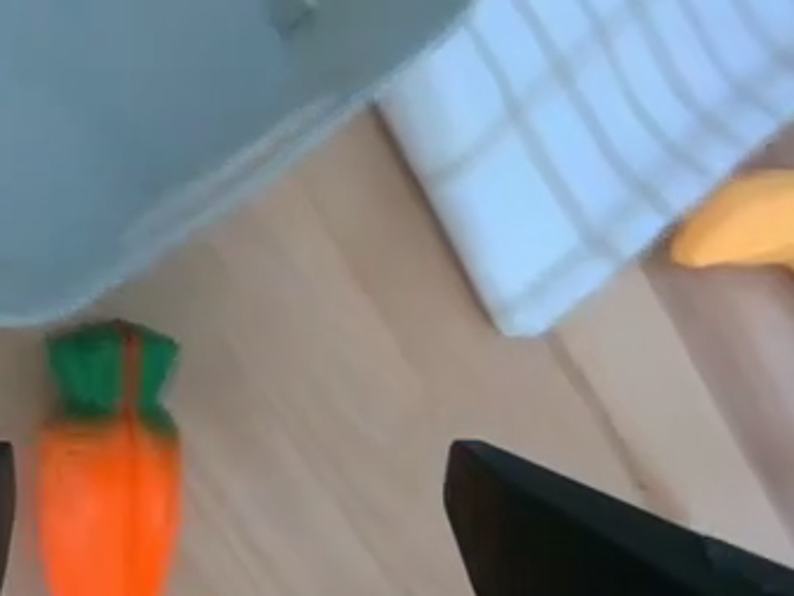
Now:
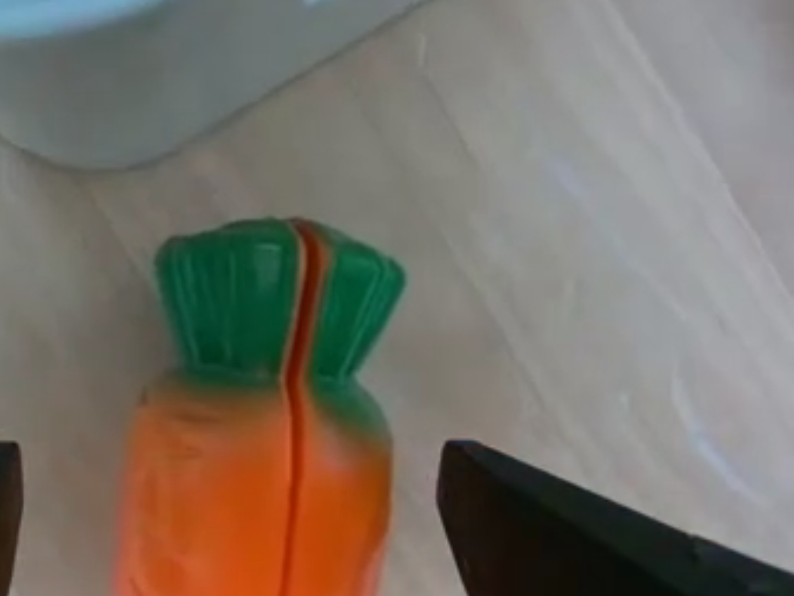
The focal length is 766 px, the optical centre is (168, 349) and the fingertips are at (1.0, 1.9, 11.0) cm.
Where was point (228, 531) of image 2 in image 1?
[100, 489]
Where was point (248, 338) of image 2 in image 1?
[100, 390]
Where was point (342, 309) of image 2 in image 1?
[151, 371]
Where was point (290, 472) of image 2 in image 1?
[130, 456]
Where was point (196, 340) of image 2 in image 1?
[72, 394]
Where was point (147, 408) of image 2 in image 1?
[48, 431]
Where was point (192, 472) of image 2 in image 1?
[77, 463]
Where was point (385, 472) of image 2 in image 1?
[178, 450]
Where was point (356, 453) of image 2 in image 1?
[163, 443]
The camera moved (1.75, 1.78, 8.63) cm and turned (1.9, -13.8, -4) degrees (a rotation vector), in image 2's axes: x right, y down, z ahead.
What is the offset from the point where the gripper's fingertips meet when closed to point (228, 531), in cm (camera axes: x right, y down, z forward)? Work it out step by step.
Same point in image 1: (100, 489)
Lens distortion: small
With the camera's turn undone = (100, 489) rotated by (-1.9, 13.8, 4) degrees = (275, 518)
Parallax in x = 275 − 228 = 47 px
Pixels from centre = 275 − 168 = 107 px
Depth = (focal length × move right − pixels from centre × move ahead) / parallax = (766 × 1.75 − 107 × 8.63) / 47 = (1340.5 − 923.41) / 47 = 417.09 / 47 = 8.9 cm
Right of the camera = (x − centre x) × depth / focal length = (228 − 168) × 8.9 / 766 = 0.7 cm
Down from the camera = (y − centre y) × depth / focal length = (531 − 349) × 8.9 / 766 = 2.1 cm
From the fingertips = (right, down, depth) − fingertips = (0.7, 2.1, 8.9) − (1.0, 1.9, 11.0) = (-0.3, 0.2, -2.1) cm
Between the fingers? yes
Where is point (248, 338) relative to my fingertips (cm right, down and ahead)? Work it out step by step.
Same point in image 1: (100, 390)
Lens distortion: small
With the camera's turn undone = (100, 390) rotated by (-1.9, 13.8, 4) degrees = (282, 418)
Parallax in y = 418 − 338 = 80 px
Pixels from centre = 418 − 349 = 69 px
Depth = (focal length × move down − pixels from centre × move ahead) / parallax = (766 × 1.78 − 69 × 8.63) / 80 = (1363.48 − 595.47) / 80 = 768.01 / 80 = 9.6 cm
Right of the camera = (x − centre x) × depth / focal length = (248 − 168) × 9.6 / 766 = 1.0 cm
Down from the camera = (y − centre y) × depth / focal length = (338 − 349) × 9.6 / 766 = -0.1 cm
From the fingertips = (right, down, depth) − fingertips = (1.0, -0.1, 9.6) − (1.0, 1.9, 11.0) = (0.0, -2.0, -1.4) cm
Between the fingers? no
